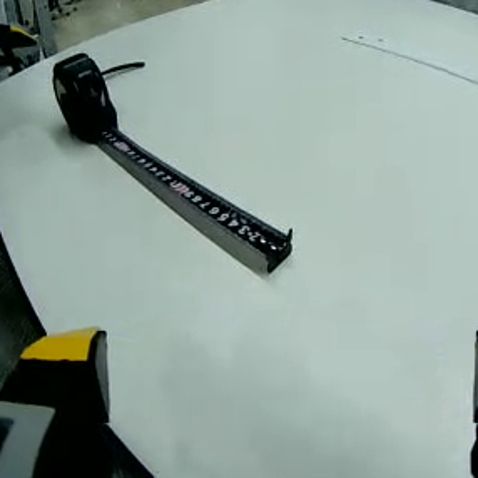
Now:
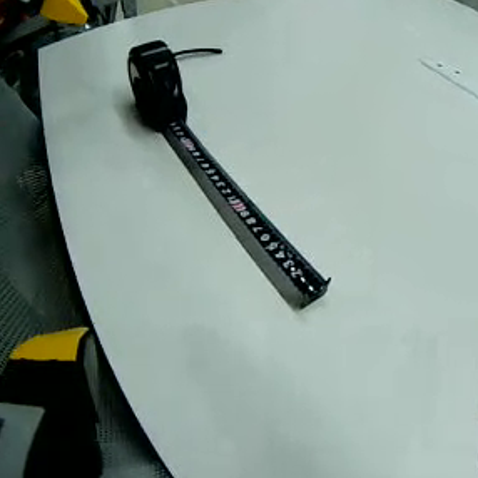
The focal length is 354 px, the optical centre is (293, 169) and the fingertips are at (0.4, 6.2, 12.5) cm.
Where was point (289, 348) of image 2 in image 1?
[264, 320]
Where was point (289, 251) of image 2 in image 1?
[243, 217]
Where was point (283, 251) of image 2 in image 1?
[236, 219]
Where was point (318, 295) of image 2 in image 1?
[283, 254]
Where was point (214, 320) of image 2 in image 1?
[180, 310]
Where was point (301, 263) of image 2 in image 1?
[257, 225]
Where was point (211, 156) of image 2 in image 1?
[146, 151]
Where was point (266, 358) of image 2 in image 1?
[241, 336]
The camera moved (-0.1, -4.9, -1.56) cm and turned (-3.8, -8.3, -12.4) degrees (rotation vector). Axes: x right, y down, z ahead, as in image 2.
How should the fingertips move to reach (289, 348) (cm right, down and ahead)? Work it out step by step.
Match in image 1: (264, 320)
Lens distortion: too large to triangulate
Depth by eye: about 22.4 cm
Right of the camera: about -0.3 cm
Down from the camera: about 12.5 cm
From the fingertips = (right, down, depth) - fingertips = (-0.3, 12.5, 22.4) - (0.4, 6.2, 12.5) = (-0.7, 6.3, 9.9) cm
Between the fingers? no
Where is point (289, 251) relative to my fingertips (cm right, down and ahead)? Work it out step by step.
Match in image 1: (243, 217)
Lens distortion: small
Without the rotation = (243, 217) rotated by (3.8, 8.3, 12.4) degrees = (288, 187)
Parallax in y = 187 - 251 = -64 px
Pixels from centre = 187 - 169 = 18 px
Depth = (focal length * move down - pixels from centre * move ahead) / parallax = (354 * (-4.9) - 18 * (-1.56)) / (-64) = (-1734.6 - (-28.08)) / (-64) = -1706.52 / (-64) = 26.7 cm
Right of the camera = (x - centre x) * depth / focal length = (289 - 293) * 26.7 / 354 = -0.3 cm
Down from the camera = (y - centre y) * depth / focal length = (251 - 169) * 26.7 / 354 = 6.2 cm
From the fingertips = (right, down, depth) - fingertips = (-0.3, 6.2, 26.7) - (0.4, 6.2, 12.5) = (-0.7, 0.0, 14.2) cm
Between the fingers? no
